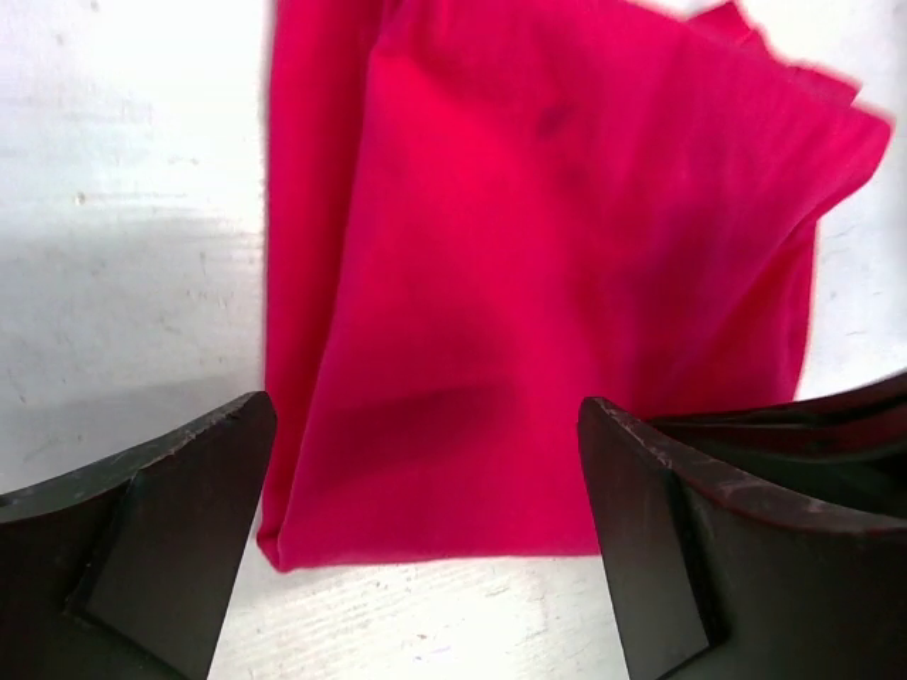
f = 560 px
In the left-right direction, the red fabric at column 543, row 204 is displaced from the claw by 4.0 centimeters right.
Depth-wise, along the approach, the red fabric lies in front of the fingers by 7.9 centimeters.
